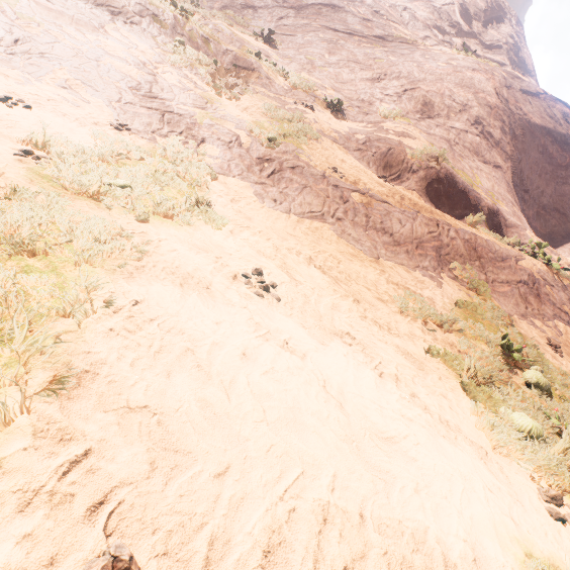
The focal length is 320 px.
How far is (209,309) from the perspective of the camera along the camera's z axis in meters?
3.11

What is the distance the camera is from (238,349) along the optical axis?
2718mm

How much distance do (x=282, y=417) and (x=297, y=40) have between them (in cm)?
1934

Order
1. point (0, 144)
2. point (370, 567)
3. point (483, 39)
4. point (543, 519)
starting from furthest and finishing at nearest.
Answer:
point (483, 39), point (0, 144), point (543, 519), point (370, 567)

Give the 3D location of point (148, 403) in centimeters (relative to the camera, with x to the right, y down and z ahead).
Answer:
(-79, 69, 191)

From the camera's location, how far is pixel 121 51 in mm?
8381

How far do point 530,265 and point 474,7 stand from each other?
99.3 ft

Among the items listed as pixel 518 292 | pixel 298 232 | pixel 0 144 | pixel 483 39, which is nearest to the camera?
pixel 0 144

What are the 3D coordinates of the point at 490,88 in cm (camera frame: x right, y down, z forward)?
(994, -948, 1526)

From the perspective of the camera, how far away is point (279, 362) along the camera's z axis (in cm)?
284

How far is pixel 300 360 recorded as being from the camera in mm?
2990

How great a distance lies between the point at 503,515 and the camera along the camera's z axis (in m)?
2.38

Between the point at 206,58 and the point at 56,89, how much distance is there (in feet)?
17.2

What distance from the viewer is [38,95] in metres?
6.35

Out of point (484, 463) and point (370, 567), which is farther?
point (484, 463)

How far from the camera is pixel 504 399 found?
392 cm

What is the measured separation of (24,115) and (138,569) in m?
6.93

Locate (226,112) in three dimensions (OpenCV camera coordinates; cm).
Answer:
(-149, -446, 833)

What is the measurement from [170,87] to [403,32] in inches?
792

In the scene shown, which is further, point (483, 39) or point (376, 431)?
point (483, 39)

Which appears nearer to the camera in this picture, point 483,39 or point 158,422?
point 158,422

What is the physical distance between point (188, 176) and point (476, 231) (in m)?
7.34

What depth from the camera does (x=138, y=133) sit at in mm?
6833
